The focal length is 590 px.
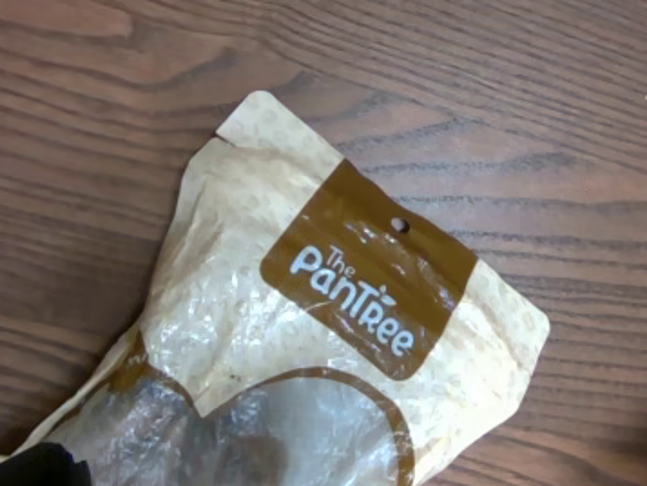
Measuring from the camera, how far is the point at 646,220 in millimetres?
249

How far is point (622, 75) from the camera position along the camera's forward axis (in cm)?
24.8

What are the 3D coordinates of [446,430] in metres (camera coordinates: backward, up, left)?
(-0.220, -0.072, -0.047)

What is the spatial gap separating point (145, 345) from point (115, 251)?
0.170ft

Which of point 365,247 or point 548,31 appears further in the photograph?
point 548,31

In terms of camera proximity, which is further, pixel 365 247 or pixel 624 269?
pixel 624 269

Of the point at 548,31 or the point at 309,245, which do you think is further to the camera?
the point at 548,31

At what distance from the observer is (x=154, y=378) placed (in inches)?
7.66

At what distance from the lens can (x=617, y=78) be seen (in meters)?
0.248

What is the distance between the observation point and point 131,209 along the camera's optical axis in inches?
9.12

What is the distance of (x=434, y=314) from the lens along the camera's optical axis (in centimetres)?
21.8

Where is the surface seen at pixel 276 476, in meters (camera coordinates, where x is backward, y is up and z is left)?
(-0.207, -0.083, 0.017)

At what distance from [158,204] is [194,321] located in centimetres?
5.8

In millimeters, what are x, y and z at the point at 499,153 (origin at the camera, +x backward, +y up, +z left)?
(-243, 37, -73)

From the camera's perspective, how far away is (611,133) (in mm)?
247

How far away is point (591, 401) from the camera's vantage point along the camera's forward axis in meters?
0.247

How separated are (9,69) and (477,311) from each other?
7.83 inches

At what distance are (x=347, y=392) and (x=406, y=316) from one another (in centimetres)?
3.5

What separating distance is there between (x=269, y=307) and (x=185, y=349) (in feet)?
0.100

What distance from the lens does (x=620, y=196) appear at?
24.8 centimetres

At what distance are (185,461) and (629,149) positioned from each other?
218mm
